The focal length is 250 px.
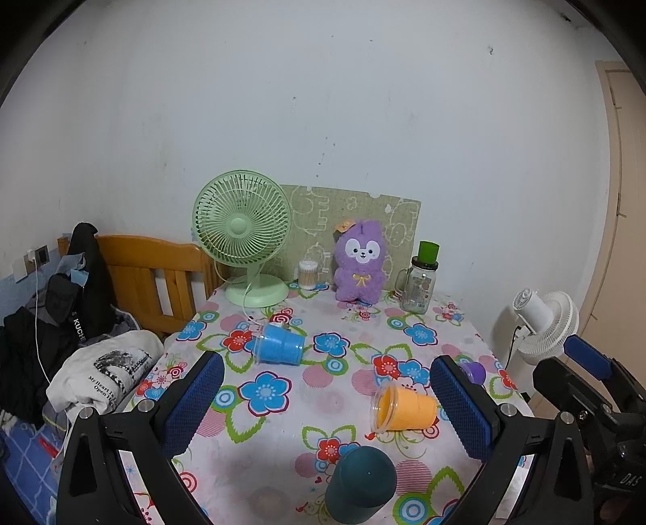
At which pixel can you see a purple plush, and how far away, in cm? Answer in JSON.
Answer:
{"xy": [359, 263], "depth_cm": 63.3}

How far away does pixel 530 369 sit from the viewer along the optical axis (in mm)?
832

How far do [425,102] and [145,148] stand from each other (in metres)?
0.88

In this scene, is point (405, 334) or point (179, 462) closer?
point (179, 462)

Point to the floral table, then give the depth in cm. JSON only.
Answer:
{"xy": [283, 420], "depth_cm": 31.6}

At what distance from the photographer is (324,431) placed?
0.999 ft

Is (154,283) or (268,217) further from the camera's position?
(154,283)

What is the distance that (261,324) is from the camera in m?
0.53

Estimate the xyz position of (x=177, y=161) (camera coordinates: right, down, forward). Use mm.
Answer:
(-451, -368, 598)

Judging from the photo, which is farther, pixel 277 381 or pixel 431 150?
pixel 431 150

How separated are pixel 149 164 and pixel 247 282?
1.745 ft

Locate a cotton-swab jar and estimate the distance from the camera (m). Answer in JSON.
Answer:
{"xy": [308, 275], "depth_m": 0.702}

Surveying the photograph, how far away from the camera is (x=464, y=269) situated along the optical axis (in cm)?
73.3

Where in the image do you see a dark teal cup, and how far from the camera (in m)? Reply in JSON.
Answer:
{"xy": [360, 481], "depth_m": 0.153}

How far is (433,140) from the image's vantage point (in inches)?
22.85

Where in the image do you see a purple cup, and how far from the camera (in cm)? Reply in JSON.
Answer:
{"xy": [473, 370], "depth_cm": 34.1}

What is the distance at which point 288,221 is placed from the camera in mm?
516

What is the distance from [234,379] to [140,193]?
27.81 inches

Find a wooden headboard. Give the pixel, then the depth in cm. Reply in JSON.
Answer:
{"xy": [154, 275], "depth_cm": 73.7}

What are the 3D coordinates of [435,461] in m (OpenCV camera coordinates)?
(0.152, 0.249, 0.251)

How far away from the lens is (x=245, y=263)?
21.33 inches

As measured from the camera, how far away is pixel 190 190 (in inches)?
25.07

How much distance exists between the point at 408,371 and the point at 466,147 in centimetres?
65.2
